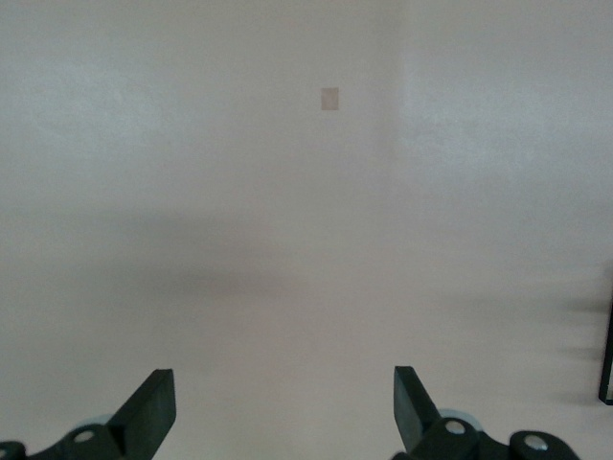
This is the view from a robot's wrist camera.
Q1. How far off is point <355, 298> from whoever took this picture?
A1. Point <355, 298> sits about 558 mm away.

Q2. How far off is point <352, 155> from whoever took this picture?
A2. Looks like 522 mm.

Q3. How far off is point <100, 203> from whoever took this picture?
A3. Estimated at 546 mm.

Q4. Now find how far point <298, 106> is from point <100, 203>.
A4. Roughly 324 mm.

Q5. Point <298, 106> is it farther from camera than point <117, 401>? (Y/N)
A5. N

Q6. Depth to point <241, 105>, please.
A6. 515 mm, roughly.

